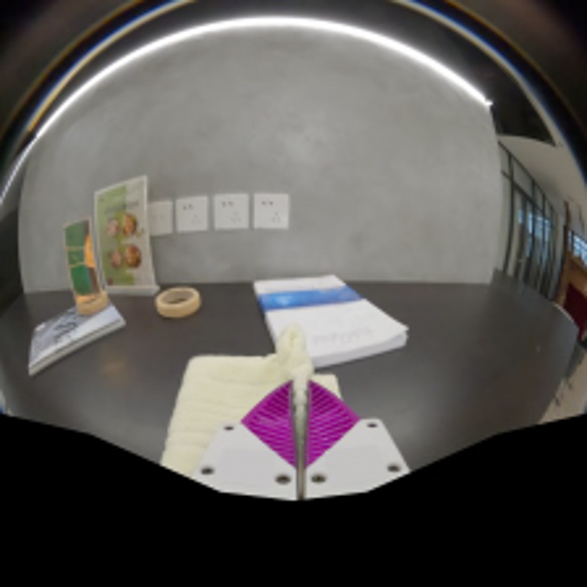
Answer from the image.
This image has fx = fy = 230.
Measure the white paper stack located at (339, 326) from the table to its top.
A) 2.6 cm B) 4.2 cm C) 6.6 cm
A
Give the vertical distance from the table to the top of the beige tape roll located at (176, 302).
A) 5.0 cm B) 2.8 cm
B
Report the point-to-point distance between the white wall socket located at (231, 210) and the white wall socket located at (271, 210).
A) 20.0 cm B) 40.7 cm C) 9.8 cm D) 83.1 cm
C
